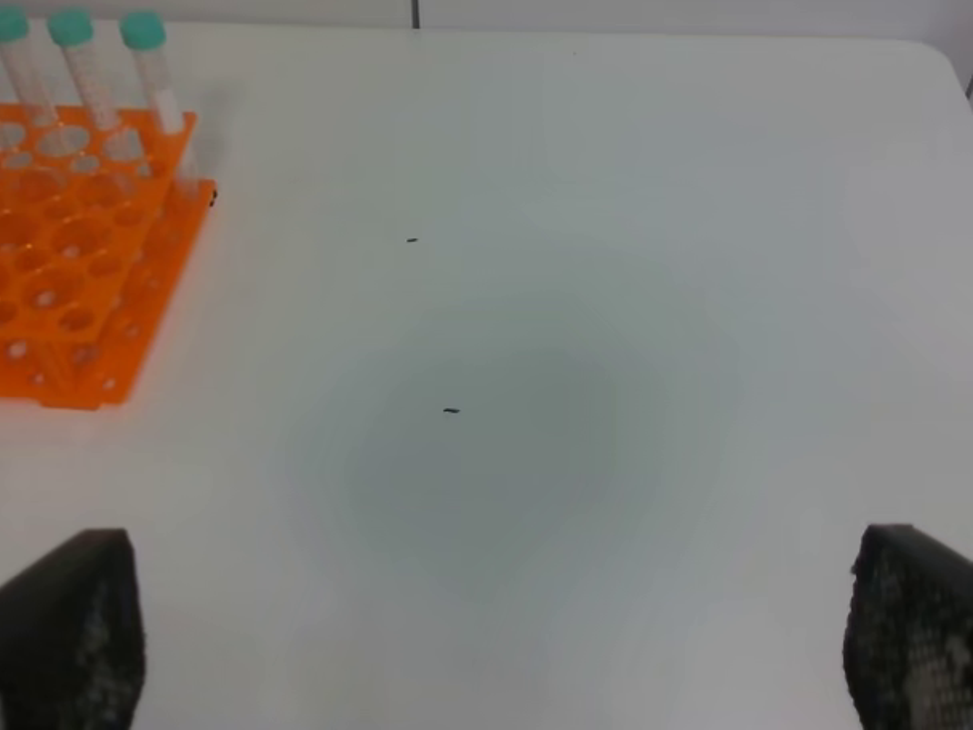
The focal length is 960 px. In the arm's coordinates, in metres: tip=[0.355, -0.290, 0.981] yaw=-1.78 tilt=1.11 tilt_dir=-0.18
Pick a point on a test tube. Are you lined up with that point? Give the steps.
Test tube: at (143, 29)
Going straight down, the gripper lands: below the picture
Offset right in the picture ≈ -0.165 m
Offset up in the picture ≈ 0.376 m
Picture right, in the arm's axes = (cos(yaw), sin(yaw)) = (cos(-1.78), sin(-1.78)) = (-0.208, -0.978)
Picture up, in the arm's axes = (-sin(yaw), cos(yaw)) = (0.978, -0.208)
Move = offset right × picture right + offset up × picture up = -0.165 × (-0.208, -0.978) + 0.376 × (0.978, -0.208) = (0.402, 0.083) m
Target = tip + move = (0.355, -0.290) + (0.402, 0.083) = (0.757, -0.207) m
Length of the move = √(0.402² + 0.083²) = 0.410 m
Lined up (within 0.02 m)? 0.410 ≥ 0.02, so no
